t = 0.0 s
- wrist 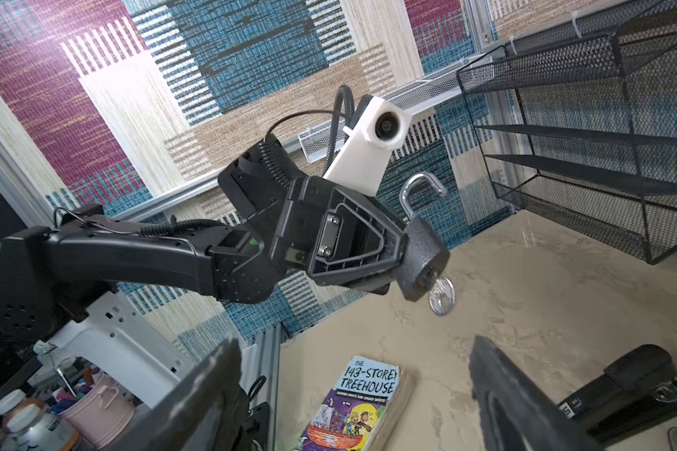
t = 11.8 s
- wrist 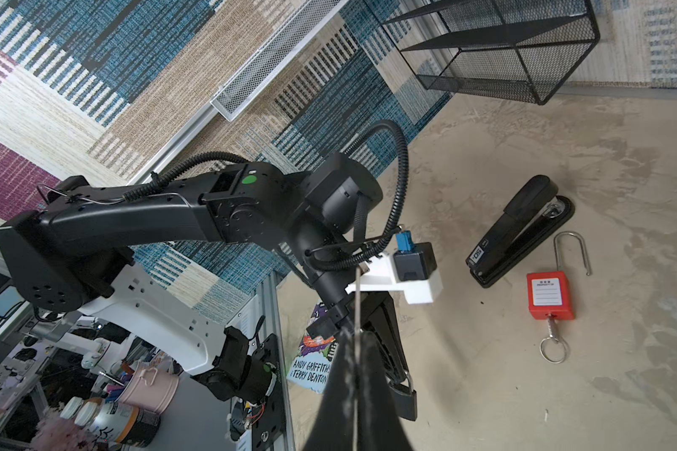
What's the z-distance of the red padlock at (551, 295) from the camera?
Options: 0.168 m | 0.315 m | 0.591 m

0.315 m

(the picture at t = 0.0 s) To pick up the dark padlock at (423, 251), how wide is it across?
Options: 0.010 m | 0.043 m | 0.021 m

0.021 m

